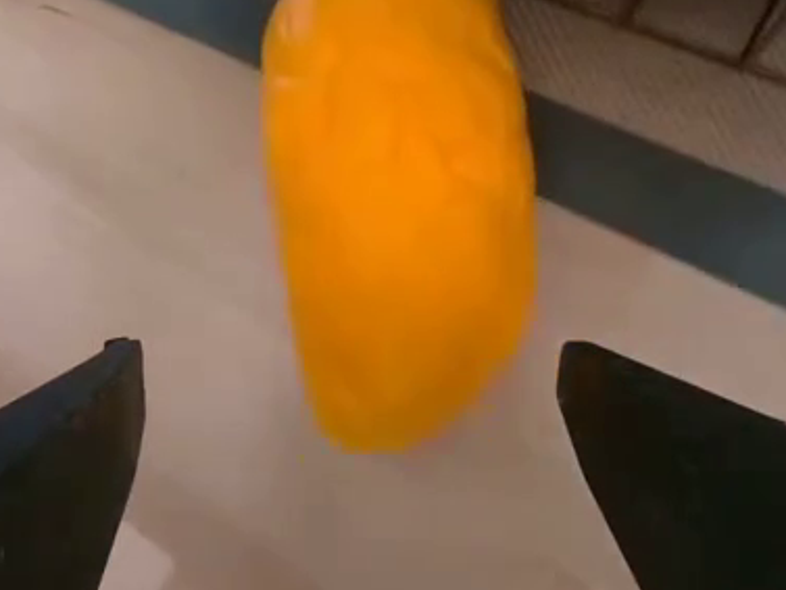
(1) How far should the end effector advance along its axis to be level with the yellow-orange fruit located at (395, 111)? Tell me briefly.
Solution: Roughly 0.032 metres.
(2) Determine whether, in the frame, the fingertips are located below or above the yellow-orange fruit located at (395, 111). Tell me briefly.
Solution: The fingertips appear below the yellow-orange fruit located at (395, 111) in the frame.
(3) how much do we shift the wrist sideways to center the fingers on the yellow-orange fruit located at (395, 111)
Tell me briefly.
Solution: Probably 0.008 metres to the right.
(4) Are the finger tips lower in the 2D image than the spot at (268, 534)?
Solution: No.
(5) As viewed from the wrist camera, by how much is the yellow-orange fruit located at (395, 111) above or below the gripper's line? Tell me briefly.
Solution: Estimate: 0.036 metres up.
